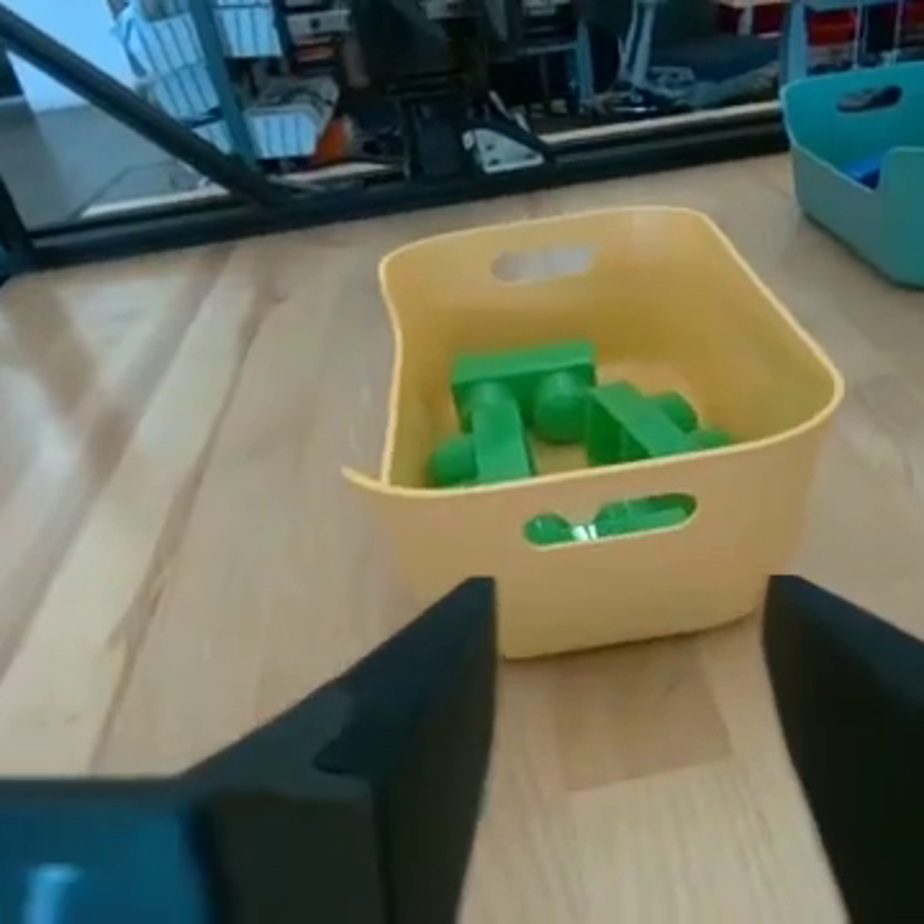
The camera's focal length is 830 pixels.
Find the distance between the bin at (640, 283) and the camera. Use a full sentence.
By my estimate, the bin at (640, 283) is 370 mm from the camera.
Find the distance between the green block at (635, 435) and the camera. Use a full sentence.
By my estimate, the green block at (635, 435) is 292 mm from the camera.
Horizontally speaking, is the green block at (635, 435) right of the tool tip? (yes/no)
yes
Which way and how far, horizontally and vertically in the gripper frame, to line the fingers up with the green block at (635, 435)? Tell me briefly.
Move 19 mm to the right and 36 mm down.
